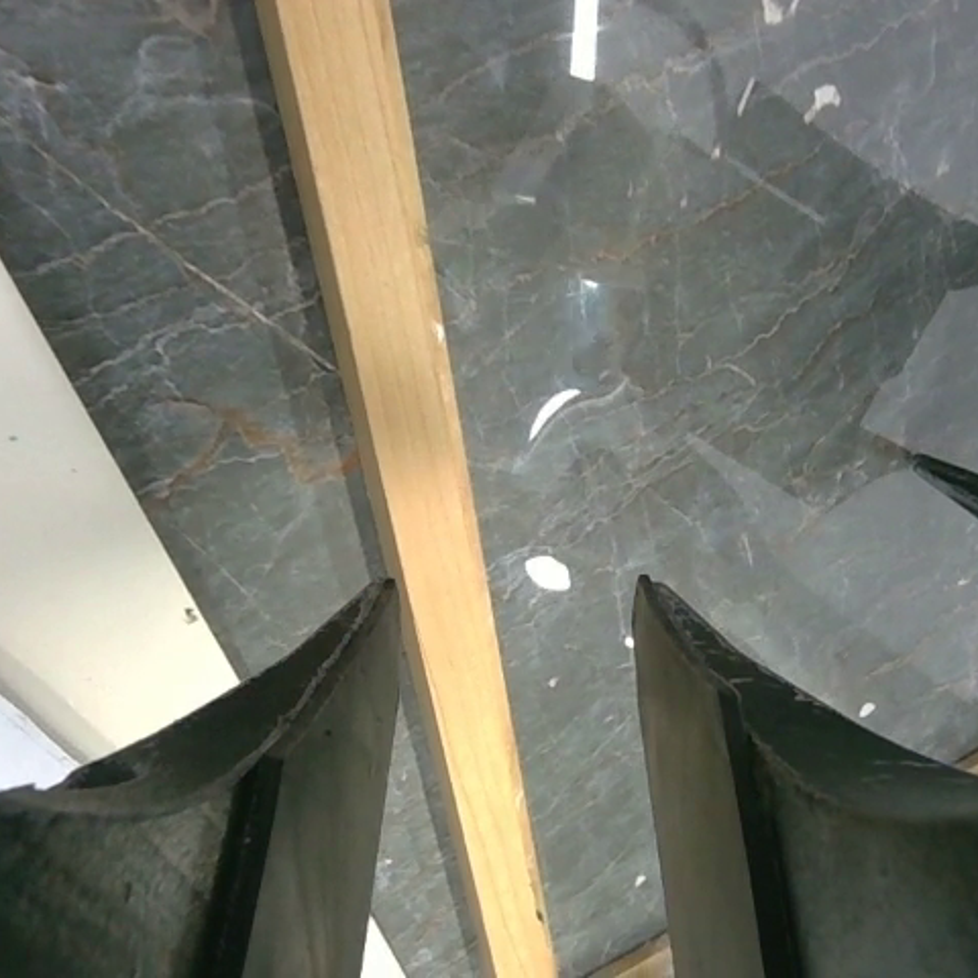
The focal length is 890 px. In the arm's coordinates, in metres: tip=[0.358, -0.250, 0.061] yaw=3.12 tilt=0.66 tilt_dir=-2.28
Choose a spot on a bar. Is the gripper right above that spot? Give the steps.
Bar: at (367, 245)
Spot straight below the gripper: (439, 520)
Error right in the image ≈ -0.012 m
Error up in the image ≈ 0.056 m
Image right, in the arm's axes = (cos(yaw), sin(yaw)) = (cos(3.12), sin(3.12)) = (-1.000, 0.022)
Image up, in the arm's axes = (-sin(yaw), cos(yaw)) = (-0.022, -1.000)
Move = error right × image right + error up × image up = -0.012 × (-1.000, 0.022) + 0.056 × (-0.022, -1.000) = (0.011, -0.056) m
Goal = tip + move = (0.358, -0.250) + (0.011, -0.056) = (0.369, -0.306) m
Length of the move = √(0.011² + (-0.056)²) = 0.057 m
Lined up (within 0.02 m)? 0.057 ≥ 0.02, so no
